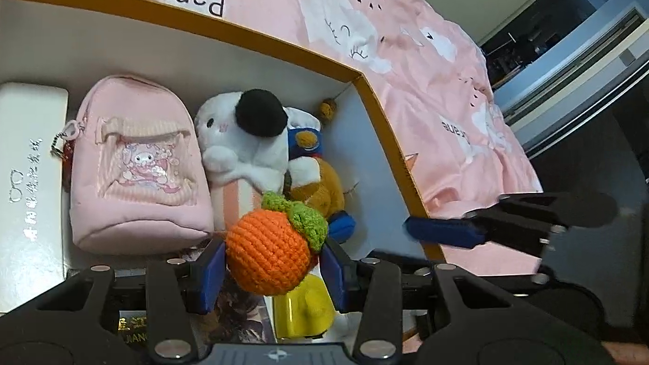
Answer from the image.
Prompt: If the pink mini backpack seen at (139,186) rested centered on top of the orange crocheted fruit seen at (271,257), would it hide the orange crocheted fruit seen at (271,257) from a camera looking straight down?
Response: Yes

Prompt: Is it a mistake to try to cover the orange crocheted fruit seen at (271,257) with a cloth cut exactly to the outline of the pink mini backpack seen at (139,186)?
Response: No

